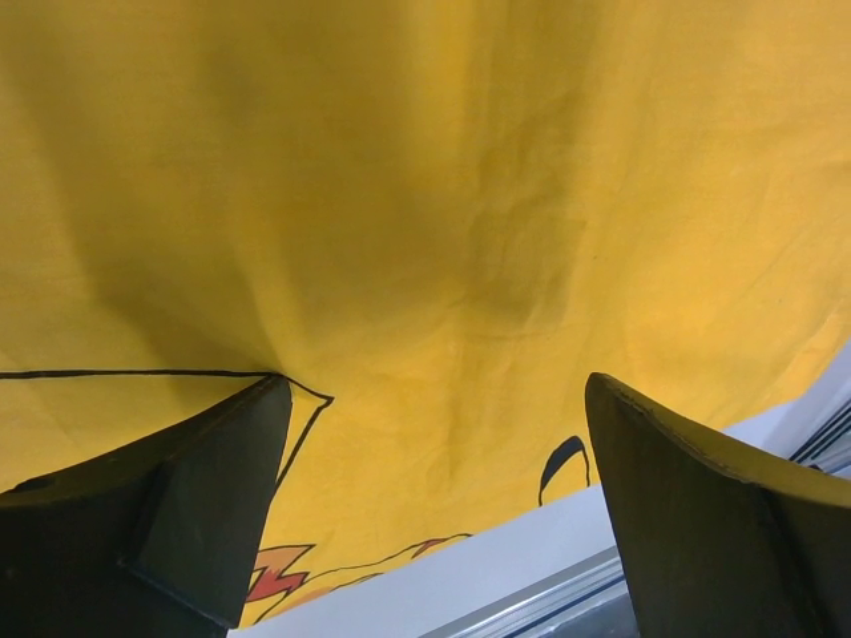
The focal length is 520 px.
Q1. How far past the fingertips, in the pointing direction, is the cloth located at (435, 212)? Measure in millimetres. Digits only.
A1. 23

